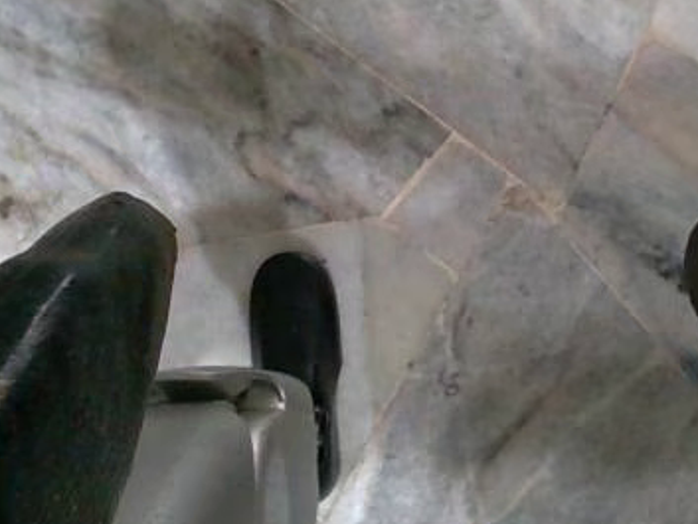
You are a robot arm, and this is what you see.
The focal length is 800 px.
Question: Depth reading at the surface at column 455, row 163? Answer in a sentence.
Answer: The camera is separated from the surface at column 455, row 163 by 64.5 cm.

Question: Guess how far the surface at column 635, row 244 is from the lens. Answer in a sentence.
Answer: Along the camera's viewing axis, the surface at column 635, row 244 is 64.9 cm out.

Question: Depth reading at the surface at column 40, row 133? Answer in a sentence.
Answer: The z-distance from the camera to the surface at column 40, row 133 is 64.7 cm.

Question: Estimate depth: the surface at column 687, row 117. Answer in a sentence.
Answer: The surface at column 687, row 117 lies at roughly 64.4 cm from the camera.

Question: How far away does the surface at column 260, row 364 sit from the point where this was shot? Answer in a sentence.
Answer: From the look of it, the surface at column 260, row 364 is 63.3 cm from the camera.

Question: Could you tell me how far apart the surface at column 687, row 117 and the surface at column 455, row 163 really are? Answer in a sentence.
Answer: The surface at column 687, row 117 and the surface at column 455, row 163 sit about 20.0 cm from each other.

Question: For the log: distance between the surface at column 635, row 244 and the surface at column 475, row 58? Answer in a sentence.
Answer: The straight-line distance between the surface at column 635, row 244 and the surface at column 475, row 58 is 20.4 cm.

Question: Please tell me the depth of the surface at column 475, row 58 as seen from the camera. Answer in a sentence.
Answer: The surface at column 475, row 58 sits 63.9 cm from the camera.

